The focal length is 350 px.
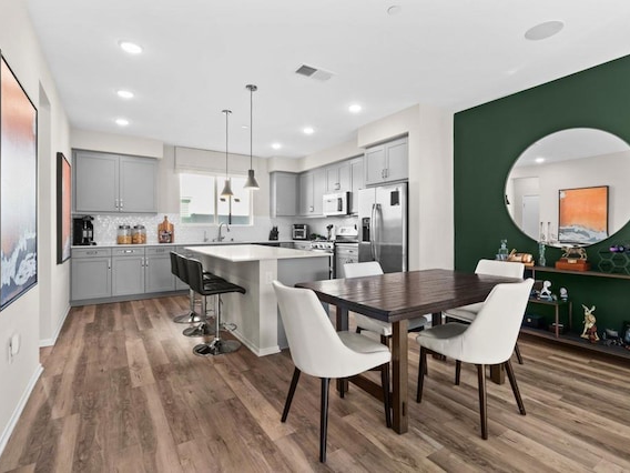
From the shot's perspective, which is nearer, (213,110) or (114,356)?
(114,356)

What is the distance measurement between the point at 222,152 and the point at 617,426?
6.64 m

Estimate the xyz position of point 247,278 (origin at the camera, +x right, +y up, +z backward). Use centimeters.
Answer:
(-65, -41, -349)

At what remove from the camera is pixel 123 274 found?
5.58m

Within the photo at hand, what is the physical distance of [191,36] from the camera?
9.27ft

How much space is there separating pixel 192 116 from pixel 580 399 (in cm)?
504

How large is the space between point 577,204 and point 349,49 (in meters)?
2.65

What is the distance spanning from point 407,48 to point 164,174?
495 centimetres

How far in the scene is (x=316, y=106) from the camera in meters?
4.35

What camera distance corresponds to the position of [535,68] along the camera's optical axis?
3.26 m

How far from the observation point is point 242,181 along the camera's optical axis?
7.29 metres

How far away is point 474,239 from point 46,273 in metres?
4.71

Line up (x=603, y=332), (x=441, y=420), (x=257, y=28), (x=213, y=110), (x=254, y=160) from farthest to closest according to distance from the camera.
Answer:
(x=254, y=160)
(x=213, y=110)
(x=603, y=332)
(x=257, y=28)
(x=441, y=420)

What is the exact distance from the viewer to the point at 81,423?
2178 millimetres

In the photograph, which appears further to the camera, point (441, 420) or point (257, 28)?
point (257, 28)

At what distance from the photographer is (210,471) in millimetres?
1721

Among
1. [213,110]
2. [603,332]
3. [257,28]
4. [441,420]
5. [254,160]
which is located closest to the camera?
[441,420]

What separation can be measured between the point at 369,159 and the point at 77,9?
11.8 ft

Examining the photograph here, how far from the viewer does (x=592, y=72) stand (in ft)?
10.7

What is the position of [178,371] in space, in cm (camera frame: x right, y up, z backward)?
(-111, -110, -293)

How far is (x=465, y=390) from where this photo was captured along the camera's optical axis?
2.50 m

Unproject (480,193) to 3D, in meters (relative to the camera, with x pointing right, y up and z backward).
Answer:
(2.07, 0.53, -4.29)

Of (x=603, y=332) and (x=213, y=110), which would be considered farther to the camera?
(x=213, y=110)
